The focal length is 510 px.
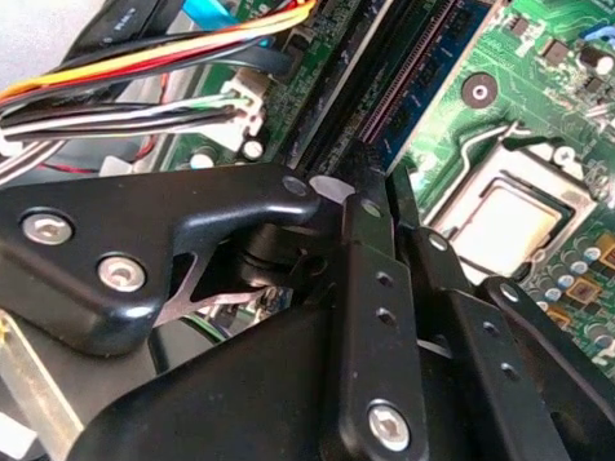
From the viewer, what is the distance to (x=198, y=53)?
0.386 ft

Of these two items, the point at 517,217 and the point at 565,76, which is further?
the point at 517,217

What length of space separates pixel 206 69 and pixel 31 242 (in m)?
0.108

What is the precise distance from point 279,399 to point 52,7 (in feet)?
0.534

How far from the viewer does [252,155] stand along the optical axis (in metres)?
0.169

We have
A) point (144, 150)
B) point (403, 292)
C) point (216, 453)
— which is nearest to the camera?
point (216, 453)

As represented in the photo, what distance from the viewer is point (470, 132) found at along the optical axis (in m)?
0.171

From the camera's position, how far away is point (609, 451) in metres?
0.088

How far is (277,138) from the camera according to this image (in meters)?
0.168

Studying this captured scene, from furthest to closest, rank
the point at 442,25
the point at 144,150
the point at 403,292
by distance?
1. the point at 144,150
2. the point at 442,25
3. the point at 403,292

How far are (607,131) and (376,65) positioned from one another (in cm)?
8.5

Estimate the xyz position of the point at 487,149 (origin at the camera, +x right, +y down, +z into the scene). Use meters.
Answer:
(0.063, -0.028, 0.173)

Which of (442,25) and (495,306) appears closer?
(495,306)

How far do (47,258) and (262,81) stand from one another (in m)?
0.097

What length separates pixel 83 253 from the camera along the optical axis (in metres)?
0.074

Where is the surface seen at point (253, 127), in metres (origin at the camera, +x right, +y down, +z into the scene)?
(-0.016, -0.031, 0.154)

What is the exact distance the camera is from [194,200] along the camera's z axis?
97 mm

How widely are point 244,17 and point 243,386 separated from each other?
12.5 cm

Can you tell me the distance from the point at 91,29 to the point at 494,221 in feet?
0.463

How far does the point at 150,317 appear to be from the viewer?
0.242 ft

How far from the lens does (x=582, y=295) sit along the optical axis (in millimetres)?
195

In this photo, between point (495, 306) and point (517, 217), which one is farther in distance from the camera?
point (517, 217)

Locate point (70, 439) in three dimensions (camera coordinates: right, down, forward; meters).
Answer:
(-0.030, 0.026, 0.067)
